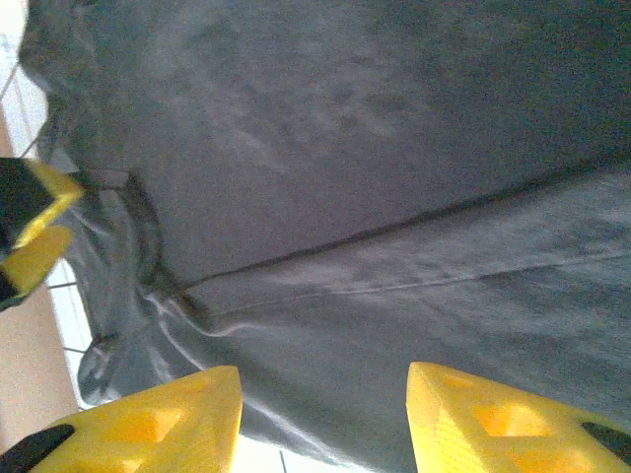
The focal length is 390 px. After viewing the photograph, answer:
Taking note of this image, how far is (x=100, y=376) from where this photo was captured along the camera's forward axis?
44.7 cm

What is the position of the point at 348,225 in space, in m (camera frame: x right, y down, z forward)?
(0.017, -0.008, 0.204)

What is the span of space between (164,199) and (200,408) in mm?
283

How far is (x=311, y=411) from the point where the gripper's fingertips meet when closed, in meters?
0.176

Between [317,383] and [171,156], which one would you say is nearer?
[317,383]

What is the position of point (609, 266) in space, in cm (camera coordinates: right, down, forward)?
(10.2, 0.9, 13.3)

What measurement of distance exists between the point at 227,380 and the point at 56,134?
0.507m

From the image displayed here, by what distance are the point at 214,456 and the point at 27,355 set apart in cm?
72.2

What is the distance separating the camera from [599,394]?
0.468ft

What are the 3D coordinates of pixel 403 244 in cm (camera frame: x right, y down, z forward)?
(4.2, 0.2, 18.5)

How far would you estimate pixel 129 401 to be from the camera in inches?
2.83

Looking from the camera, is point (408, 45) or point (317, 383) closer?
point (408, 45)

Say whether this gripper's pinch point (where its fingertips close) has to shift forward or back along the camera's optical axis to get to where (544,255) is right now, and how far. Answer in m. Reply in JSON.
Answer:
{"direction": "forward", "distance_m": 0.053}

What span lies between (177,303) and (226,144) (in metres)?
0.141

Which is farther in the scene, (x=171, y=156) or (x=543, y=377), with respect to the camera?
(x=171, y=156)

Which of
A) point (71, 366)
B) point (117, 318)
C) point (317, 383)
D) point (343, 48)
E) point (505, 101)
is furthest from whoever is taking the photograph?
point (71, 366)

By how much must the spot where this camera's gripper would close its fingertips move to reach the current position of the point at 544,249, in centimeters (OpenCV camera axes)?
(8.5, -3.1, 5.3)

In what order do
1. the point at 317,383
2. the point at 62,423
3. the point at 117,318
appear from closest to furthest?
the point at 62,423 < the point at 317,383 < the point at 117,318

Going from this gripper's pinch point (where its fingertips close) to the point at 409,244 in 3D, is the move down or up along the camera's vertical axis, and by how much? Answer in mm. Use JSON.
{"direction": "up", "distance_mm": 32}

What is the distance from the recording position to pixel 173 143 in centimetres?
30.0

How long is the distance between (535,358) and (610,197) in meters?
0.068

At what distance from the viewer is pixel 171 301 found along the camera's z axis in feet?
1.064

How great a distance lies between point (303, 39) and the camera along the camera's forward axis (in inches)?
7.90

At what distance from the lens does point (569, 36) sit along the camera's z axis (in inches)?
5.08

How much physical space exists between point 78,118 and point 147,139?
0.495 ft

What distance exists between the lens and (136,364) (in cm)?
39.2

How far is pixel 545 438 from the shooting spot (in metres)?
0.059
